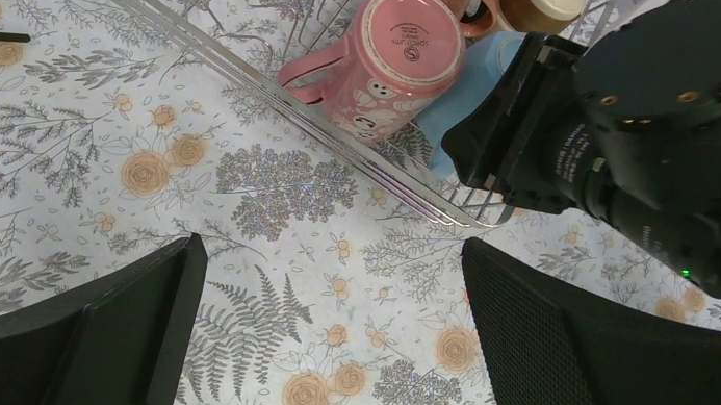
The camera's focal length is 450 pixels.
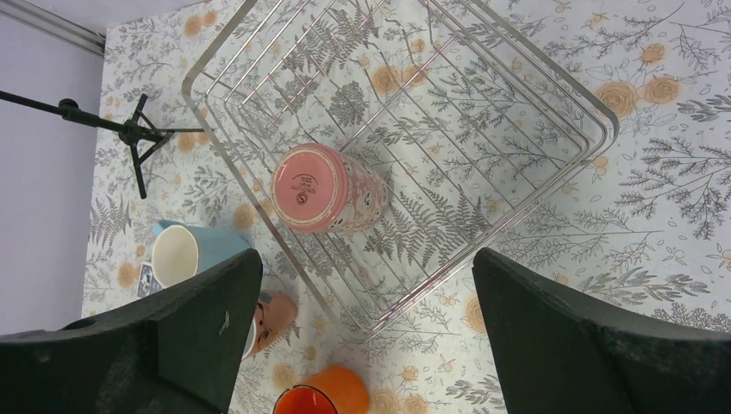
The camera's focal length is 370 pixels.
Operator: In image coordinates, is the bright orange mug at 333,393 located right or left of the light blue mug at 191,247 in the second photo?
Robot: right
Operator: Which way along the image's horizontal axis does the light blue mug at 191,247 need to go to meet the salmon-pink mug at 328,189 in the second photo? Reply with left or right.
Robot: right
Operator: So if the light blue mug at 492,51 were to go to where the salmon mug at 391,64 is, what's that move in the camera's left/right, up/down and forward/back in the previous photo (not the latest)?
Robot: 8.0 centimetres to the left, then 1.8 centimetres down, then 3.1 centimetres back
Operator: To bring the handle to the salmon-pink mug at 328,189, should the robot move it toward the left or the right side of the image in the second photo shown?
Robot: right
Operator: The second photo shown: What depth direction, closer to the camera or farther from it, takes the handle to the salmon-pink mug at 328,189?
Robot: closer
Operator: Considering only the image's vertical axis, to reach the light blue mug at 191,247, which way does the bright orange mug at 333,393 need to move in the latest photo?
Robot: up
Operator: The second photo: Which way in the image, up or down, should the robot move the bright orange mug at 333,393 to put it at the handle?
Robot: up
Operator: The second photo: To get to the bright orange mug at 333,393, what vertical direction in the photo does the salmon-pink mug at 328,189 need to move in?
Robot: down
